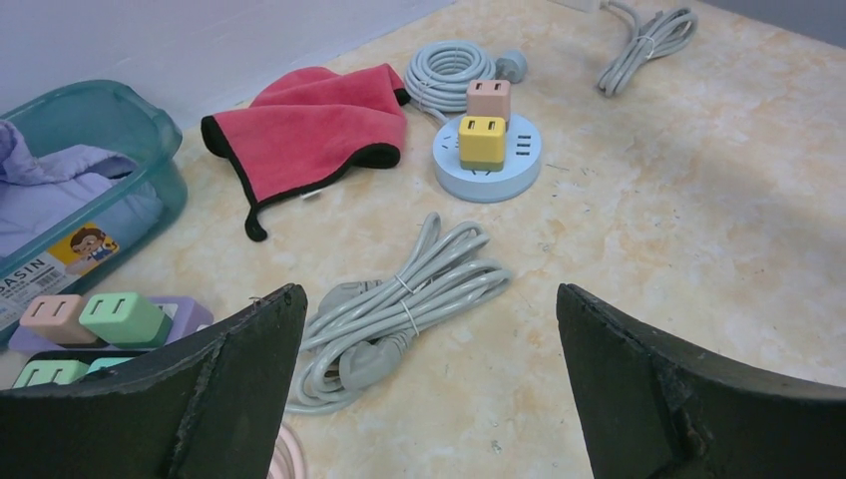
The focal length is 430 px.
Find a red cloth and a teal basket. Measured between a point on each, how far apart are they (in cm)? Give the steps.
Red cloth: pixel (321, 125), depth ≈ 48.3 cm
Teal basket: pixel (92, 114), depth ≈ 50.6 cm
Offset across the image ≈ 28.0 cm
Depth offset = 50.6 − 48.3 = 2.3 cm
Total distance = √(offset across the image² + depth offset²) = √(28.0² + 2.3²) = 28.1 cm
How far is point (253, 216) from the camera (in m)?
0.444
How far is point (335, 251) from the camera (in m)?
0.410
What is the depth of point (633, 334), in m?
0.098
